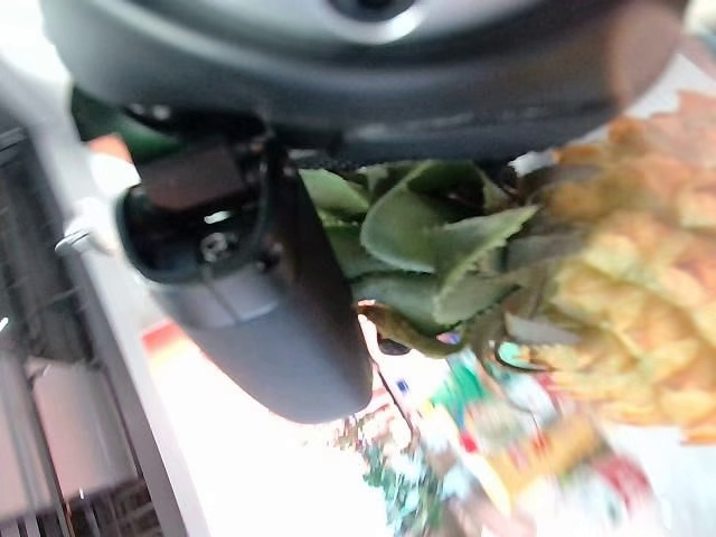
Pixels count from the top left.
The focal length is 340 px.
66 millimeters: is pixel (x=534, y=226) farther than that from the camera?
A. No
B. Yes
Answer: B
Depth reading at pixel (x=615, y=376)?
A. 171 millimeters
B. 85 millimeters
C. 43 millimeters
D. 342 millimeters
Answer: B
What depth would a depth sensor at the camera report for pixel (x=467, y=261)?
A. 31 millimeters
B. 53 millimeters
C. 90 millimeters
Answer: C
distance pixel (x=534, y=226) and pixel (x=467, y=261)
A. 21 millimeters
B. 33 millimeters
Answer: B
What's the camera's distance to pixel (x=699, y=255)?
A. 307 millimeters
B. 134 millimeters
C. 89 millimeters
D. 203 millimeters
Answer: C
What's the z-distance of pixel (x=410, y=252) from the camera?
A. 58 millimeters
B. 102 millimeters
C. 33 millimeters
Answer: B
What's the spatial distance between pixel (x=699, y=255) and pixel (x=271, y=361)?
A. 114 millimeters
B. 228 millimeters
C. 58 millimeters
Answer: A
